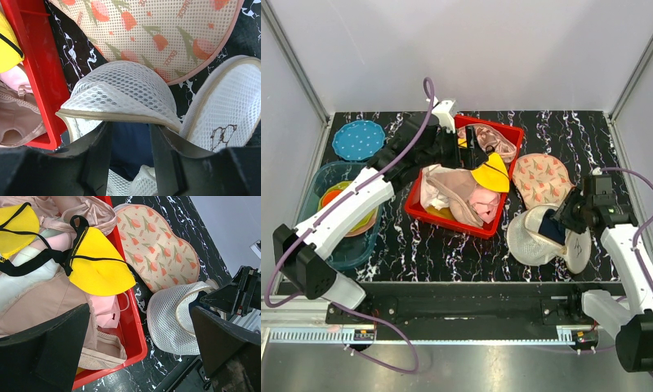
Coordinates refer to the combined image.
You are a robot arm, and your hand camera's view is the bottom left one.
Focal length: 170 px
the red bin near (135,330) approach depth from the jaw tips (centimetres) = 8.9
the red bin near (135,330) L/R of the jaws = left
